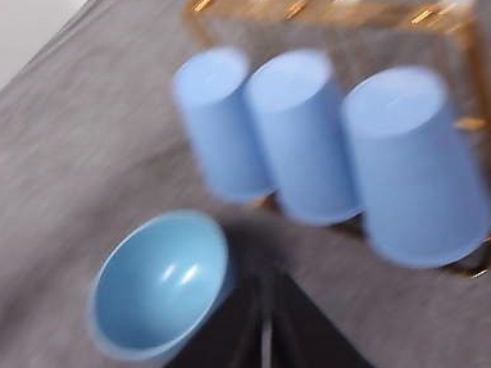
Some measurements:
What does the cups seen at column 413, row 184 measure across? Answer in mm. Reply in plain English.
Side to side, the width of the cups seen at column 413, row 184 is about 72 millimeters.
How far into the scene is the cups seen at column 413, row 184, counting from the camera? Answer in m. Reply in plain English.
The camera sees the cups seen at column 413, row 184 at a depth of 0.324 meters.
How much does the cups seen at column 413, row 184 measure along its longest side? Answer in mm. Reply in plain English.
The maximum extent of the cups seen at column 413, row 184 is roughly 123 millimeters.
